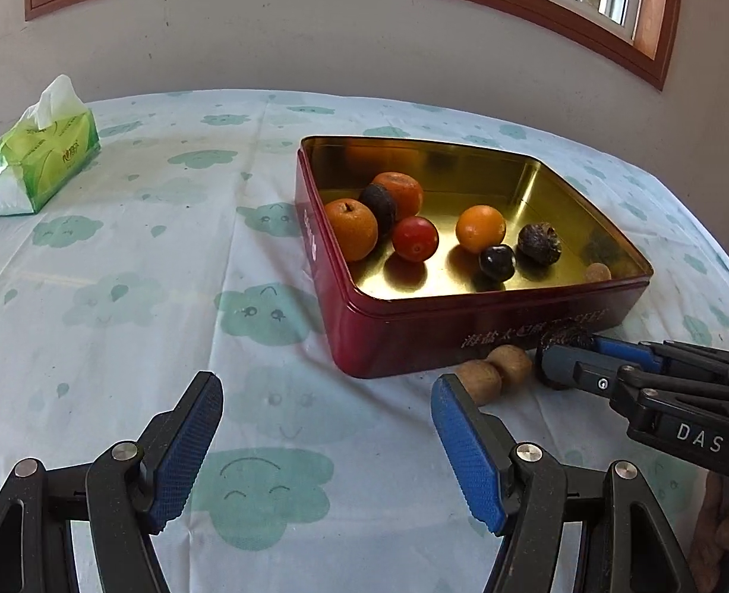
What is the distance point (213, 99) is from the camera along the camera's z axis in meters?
0.454

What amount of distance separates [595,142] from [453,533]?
3.134ft

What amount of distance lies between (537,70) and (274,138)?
62.1 cm

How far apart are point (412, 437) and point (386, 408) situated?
0.019 meters

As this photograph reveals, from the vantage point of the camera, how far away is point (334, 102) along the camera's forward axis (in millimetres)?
499

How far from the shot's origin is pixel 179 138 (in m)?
0.349

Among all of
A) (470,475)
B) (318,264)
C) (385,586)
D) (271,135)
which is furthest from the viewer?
(271,135)

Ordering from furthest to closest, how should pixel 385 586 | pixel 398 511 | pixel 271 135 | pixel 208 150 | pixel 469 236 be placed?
1. pixel 271 135
2. pixel 208 150
3. pixel 469 236
4. pixel 398 511
5. pixel 385 586

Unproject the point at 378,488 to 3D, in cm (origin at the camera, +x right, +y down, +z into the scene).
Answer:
(0.7, 7.9, 13.7)

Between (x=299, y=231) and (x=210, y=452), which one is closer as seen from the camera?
(x=210, y=452)

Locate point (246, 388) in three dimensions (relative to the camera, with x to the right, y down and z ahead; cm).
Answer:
(-5.4, 4.3, 15.9)

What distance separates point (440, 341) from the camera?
0.550 feet

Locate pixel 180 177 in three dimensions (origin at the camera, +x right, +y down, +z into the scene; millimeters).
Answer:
(-162, -106, 283)

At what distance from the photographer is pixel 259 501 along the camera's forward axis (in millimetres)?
123

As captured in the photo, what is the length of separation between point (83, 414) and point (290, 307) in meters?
0.125

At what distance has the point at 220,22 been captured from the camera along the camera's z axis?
494 mm

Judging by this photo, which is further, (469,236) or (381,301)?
(469,236)

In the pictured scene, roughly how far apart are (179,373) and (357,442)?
8.9 cm

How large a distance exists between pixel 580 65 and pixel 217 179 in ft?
2.677

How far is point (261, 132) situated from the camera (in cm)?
37.8

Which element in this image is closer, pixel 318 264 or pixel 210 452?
pixel 210 452

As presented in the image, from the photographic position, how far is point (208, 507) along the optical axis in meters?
0.116

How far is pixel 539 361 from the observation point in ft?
0.619
